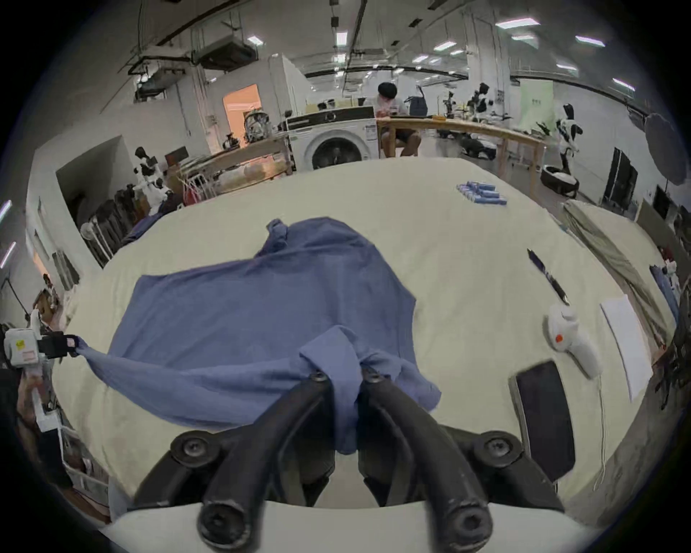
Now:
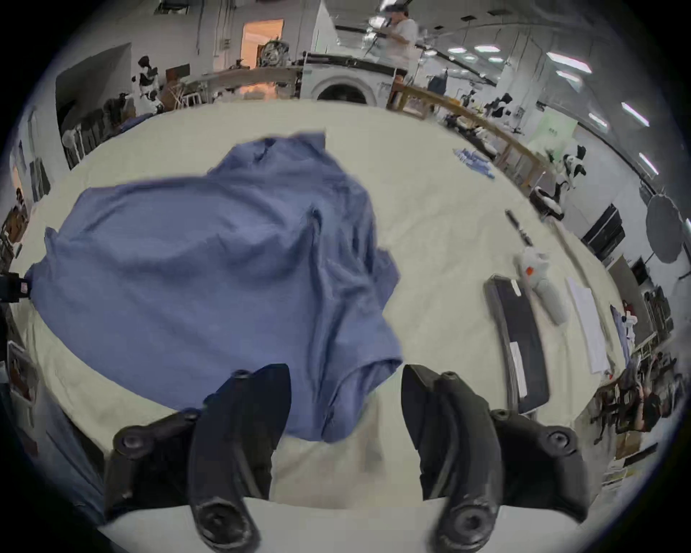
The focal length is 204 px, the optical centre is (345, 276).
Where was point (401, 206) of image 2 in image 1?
[416, 317]
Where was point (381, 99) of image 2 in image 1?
[371, 142]
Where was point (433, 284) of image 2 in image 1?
[453, 407]
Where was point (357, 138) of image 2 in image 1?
[357, 220]
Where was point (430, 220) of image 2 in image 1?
[448, 323]
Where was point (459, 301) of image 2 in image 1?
[480, 413]
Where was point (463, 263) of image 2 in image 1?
[486, 366]
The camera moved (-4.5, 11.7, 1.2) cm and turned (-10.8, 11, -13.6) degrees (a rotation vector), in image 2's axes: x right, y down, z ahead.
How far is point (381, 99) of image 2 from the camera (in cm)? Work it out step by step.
In image 1: (371, 142)
Lens distortion: too large to triangulate
Estimated depth: about 104.1 cm
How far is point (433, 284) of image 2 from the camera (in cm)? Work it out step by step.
In image 1: (453, 407)
Lens distortion: too large to triangulate
Estimated depth: about 20.3 cm
